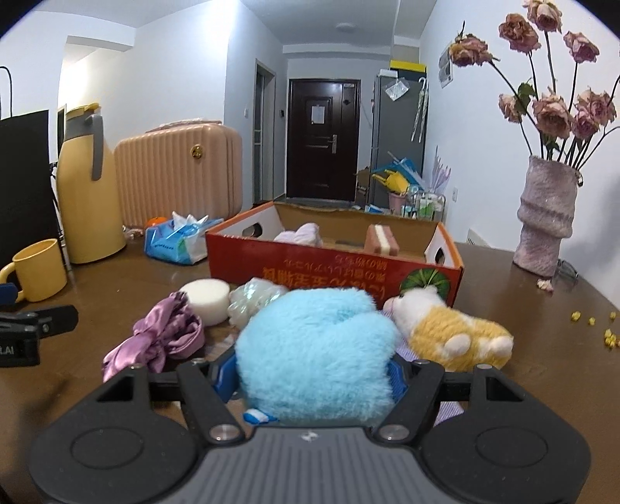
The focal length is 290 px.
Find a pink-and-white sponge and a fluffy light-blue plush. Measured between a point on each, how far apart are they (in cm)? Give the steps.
Pink-and-white sponge: at (381, 240), depth ≈ 35.5 cm
Fluffy light-blue plush: at (314, 352), depth ≈ 10.9 cm
Gap across the image ≈ 11.8 cm
Depth gap = 35.5 - 10.9 = 24.6 cm
Straight-line distance = √(gap across the image² + depth gap²) = √(11.8² + 24.6²) = 27.3 cm
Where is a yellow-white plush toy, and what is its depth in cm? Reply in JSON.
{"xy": [449, 329], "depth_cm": 21.0}
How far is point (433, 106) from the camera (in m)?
2.158
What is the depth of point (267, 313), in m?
0.133
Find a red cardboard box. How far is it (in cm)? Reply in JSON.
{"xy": [333, 275], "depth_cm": 33.8}
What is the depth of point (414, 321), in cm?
24.0
